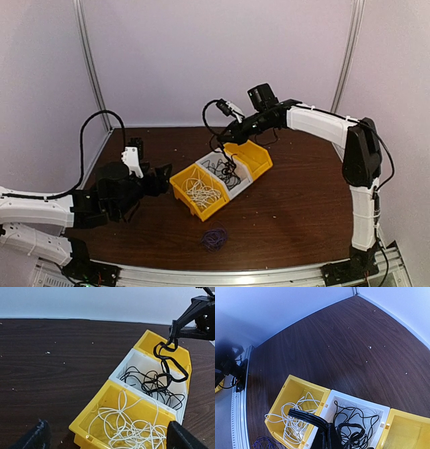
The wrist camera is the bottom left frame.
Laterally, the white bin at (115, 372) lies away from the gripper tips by 1.3 centimeters to the right.
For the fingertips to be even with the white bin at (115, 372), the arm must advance 20.5 centimeters.
